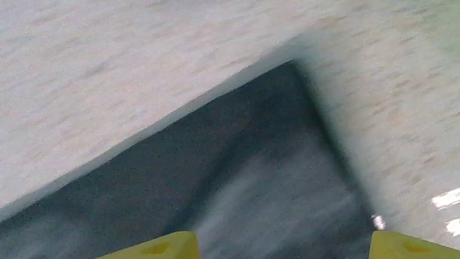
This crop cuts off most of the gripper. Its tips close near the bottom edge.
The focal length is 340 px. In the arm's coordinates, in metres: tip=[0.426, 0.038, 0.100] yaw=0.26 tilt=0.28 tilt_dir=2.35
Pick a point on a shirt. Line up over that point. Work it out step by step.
Shirt: at (260, 170)
Where the gripper would land: (306, 150)
Error right in the image ~ -0.025 m
Error up in the image ~ -0.012 m
Image right, in the arm's axes = (cos(yaw), sin(yaw)) = (cos(0.26), sin(0.26)) = (0.966, 0.257)
Image up, in the arm's axes = (-sin(yaw), cos(yaw)) = (-0.257, 0.966)
Move = error right * image right + error up * image up = -0.025 * (0.966, 0.257) + (-0.012) * (-0.257, 0.966) = (-0.021, -0.018) m
Target = tip + move = (0.426, 0.038) + (-0.021, -0.018) = (0.405, 0.020) m
Distance to move = sqrt((-0.021)**2 + (-0.018)**2) = 0.028 m
Lined up before moving (within 0.02 m)? 0.028 >= 0.02, so no
